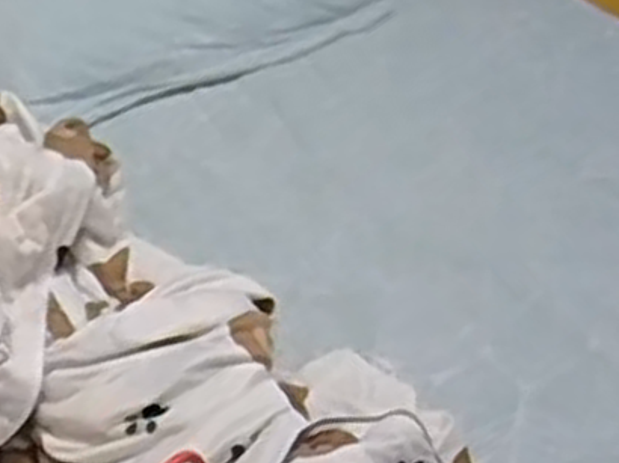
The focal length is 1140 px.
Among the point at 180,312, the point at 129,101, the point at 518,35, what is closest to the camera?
the point at 180,312

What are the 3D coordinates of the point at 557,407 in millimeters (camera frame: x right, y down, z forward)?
(269, 191, 1219)

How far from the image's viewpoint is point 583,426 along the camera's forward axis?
119.6cm

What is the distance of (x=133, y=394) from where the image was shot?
1085 mm

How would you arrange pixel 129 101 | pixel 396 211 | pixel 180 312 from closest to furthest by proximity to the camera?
pixel 180 312 < pixel 396 211 < pixel 129 101

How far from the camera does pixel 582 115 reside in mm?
1645

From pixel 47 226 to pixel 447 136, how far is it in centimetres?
60.4

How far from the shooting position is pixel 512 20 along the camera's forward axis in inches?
76.07

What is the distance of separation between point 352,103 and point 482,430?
0.65 metres

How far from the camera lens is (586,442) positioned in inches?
46.46

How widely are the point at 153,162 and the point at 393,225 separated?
353mm

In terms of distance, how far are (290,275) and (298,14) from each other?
50.1 cm

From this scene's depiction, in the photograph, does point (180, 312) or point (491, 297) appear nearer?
point (180, 312)

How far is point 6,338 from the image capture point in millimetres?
1109

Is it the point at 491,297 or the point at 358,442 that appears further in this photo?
the point at 491,297

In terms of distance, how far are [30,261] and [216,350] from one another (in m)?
0.23

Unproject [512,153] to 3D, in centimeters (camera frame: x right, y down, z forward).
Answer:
(28.0, -10.8, 154.8)

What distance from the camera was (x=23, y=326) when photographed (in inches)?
44.90

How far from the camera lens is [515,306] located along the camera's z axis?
1.32m

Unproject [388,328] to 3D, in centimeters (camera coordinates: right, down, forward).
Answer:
(9.4, 11.3, 133.8)

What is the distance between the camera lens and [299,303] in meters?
1.41

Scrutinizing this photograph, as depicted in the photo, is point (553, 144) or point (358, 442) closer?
point (358, 442)

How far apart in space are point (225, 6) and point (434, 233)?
0.48 metres
